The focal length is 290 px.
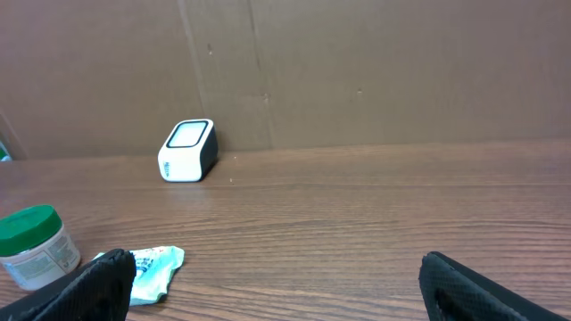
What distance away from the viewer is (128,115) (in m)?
0.715

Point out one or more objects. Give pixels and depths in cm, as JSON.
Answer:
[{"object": "teal packet", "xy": [153, 267], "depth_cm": 33.0}, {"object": "scanner", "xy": [188, 149], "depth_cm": 55.4}]

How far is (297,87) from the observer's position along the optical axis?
0.600 meters

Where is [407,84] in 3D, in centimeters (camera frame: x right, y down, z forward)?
(24.0, -14.5, 55.5)

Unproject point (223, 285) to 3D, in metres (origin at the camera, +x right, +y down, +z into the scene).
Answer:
(-0.067, 0.143, 0.326)

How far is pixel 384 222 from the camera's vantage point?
0.389 m

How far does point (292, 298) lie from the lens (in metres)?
0.300

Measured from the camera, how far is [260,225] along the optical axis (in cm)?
41.8

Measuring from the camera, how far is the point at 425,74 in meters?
0.541

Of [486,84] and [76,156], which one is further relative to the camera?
[76,156]

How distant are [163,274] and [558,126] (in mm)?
708

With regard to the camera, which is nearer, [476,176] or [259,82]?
[476,176]

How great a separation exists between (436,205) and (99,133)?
2.618ft

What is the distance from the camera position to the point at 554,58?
0.491 m

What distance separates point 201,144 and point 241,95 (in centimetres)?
14.6

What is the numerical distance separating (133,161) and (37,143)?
14.51 inches

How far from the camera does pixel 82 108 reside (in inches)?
28.99

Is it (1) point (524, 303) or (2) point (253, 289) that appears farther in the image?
(2) point (253, 289)
